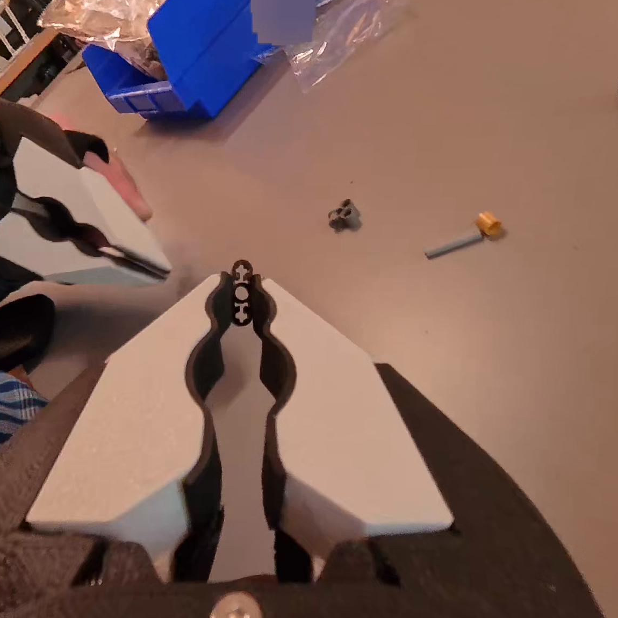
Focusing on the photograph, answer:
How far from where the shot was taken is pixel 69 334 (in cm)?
33.3

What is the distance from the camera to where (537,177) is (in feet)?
0.682

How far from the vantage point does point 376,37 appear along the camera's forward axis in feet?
1.177

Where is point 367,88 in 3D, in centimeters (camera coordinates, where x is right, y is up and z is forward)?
(3.6, 15.4, 32.0)

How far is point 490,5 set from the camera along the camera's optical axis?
30.5 centimetres

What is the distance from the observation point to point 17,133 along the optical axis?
201 mm

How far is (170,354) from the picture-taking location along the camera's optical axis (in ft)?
0.301

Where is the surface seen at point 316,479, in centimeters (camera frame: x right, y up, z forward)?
(0.0, -2.8, 7.0)

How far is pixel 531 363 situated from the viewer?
16.3 cm

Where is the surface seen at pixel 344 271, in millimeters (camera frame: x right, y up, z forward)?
(15, 19, 229)

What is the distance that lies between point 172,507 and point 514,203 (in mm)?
193

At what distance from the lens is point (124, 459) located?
0.068 metres

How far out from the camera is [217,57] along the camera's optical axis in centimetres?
41.1
